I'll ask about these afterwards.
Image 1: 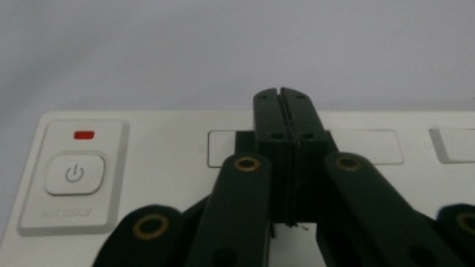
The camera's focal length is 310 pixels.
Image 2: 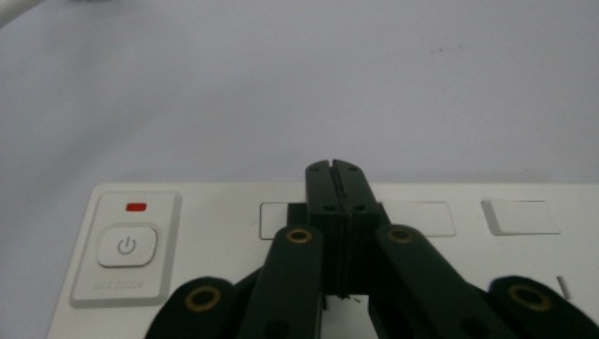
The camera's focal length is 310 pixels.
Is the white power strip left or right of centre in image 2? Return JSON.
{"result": "left"}
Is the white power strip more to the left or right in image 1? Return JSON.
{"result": "left"}
